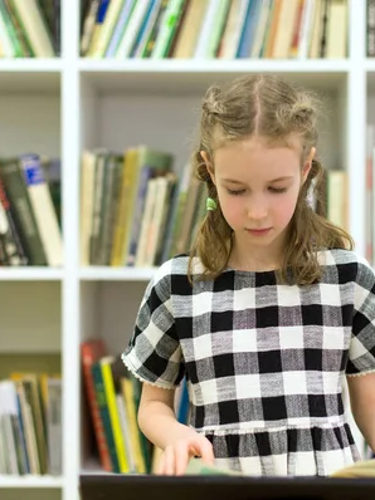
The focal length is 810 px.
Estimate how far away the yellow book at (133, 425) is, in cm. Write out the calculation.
Opposite edges: (126, 378), (141, 473)
Physical size: about 22.1 cm
Size in the image = sqrt((141 - 126)^2 + (473 - 378)^2) = 96 px
Distance = focal length * physical size / size in the image = 810 * 22.1 / 96 = 186.5 cm
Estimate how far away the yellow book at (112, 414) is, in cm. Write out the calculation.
Opposite edges: (106, 356), (123, 472)
Physical size: about 26.9 cm
Size in the image = sqrt((123 - 106)^2 + (472 - 356)^2) = 117 px
Distance = focal length * physical size / size in the image = 810 * 26.9 / 117 = 186.2 cm
